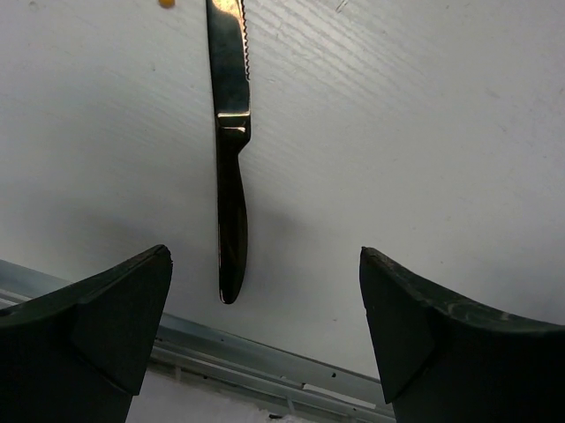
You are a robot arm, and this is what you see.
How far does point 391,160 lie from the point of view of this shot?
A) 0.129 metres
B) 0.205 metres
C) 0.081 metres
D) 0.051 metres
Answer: B
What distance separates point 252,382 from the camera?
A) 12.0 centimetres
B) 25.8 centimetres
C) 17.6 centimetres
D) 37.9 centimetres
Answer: B
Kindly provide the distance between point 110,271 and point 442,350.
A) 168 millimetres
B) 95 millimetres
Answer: B
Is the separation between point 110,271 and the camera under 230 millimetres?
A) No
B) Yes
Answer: B
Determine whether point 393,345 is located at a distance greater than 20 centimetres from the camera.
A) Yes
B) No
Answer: B
